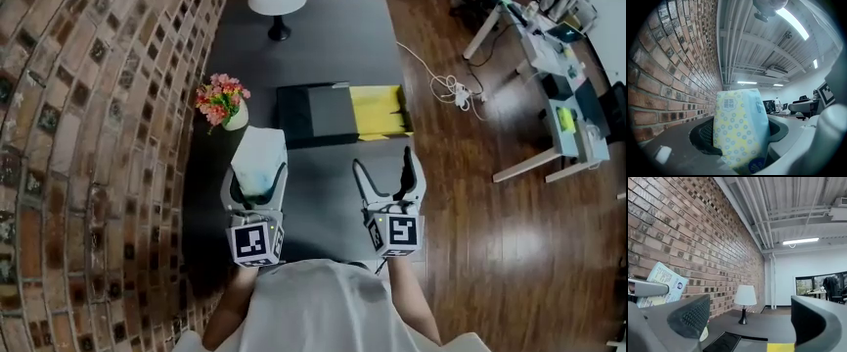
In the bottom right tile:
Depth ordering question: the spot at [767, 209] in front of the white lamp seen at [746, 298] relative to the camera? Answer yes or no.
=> no
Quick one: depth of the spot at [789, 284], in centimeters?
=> It's 323.8 cm away.
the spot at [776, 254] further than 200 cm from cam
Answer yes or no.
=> yes
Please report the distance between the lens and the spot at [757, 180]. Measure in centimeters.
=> The spot at [757, 180] sits about 85.2 cm away.
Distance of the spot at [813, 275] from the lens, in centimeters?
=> It's 279.5 cm away.
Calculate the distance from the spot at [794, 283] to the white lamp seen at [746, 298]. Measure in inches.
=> Roughly 138.7 in in a straight line.
